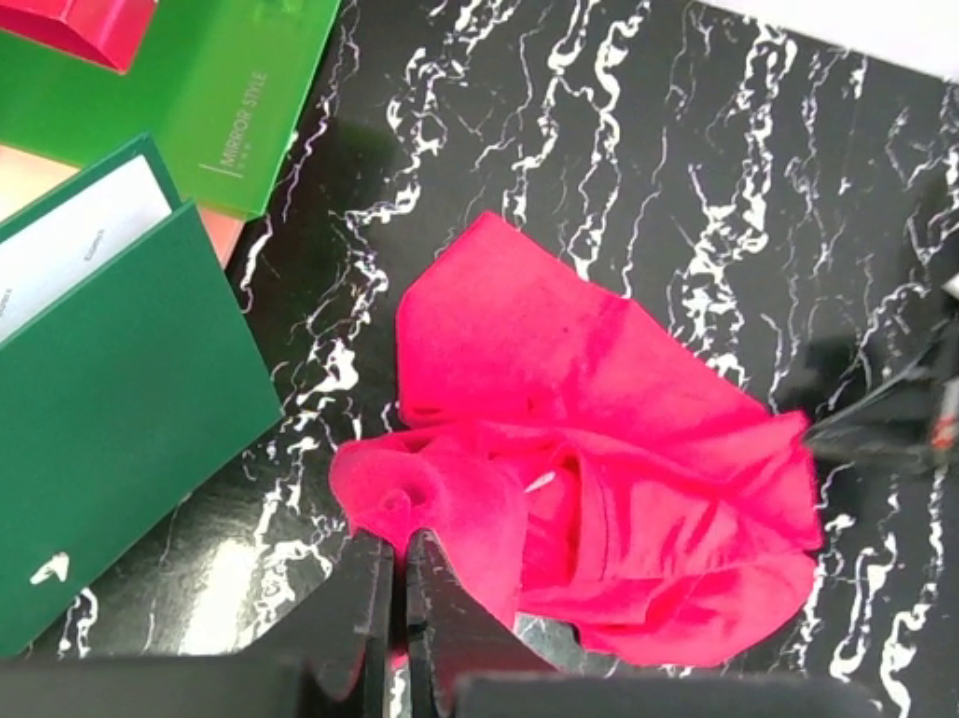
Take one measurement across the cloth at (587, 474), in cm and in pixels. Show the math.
Actual size: about 34.4 cm
Edge pixels: (398, 354), (798, 609)
Size in the image = sqrt((798 - 398)^2 + (609 - 354)^2) = 474 px
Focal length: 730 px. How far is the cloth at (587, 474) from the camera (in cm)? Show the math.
Distance from the camera = focal length * actual size / size in the image = 730 * 34.4 / 474 = 53.0 cm
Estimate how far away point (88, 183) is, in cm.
23.4
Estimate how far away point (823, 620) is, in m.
0.55
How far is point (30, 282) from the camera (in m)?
0.26
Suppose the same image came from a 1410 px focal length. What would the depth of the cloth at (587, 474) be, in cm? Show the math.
Distance from the camera = focal length * actual size / size in the image = 1410 * 34.4 / 474 = 102.3 cm
